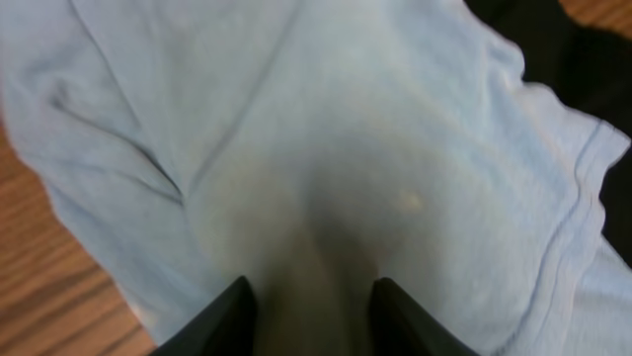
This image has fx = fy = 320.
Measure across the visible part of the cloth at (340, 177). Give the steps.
Real size: about 21.8 cm
Opposite edges: (41, 177), (601, 177)
Apparent size = 601 - 41 = 560 px
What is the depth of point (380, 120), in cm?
11.3
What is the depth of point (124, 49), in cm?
11.9
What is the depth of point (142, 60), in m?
0.119
